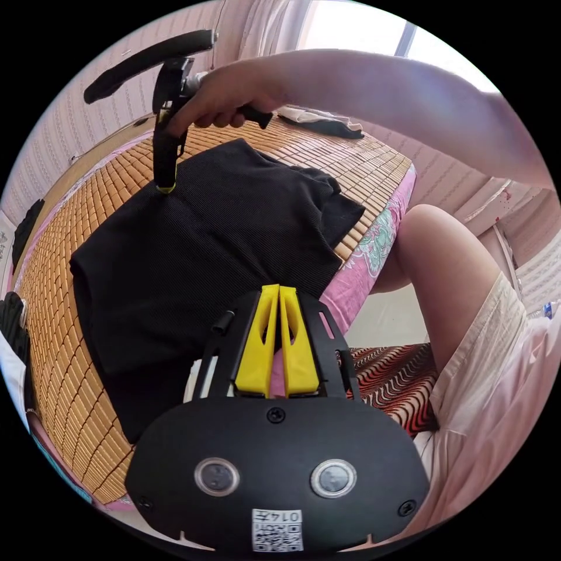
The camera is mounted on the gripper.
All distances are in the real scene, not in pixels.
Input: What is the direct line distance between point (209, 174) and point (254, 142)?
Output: 9.4 inches.
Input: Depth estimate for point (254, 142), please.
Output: 13.3 inches.
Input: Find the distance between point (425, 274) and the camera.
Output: 10.2 inches.
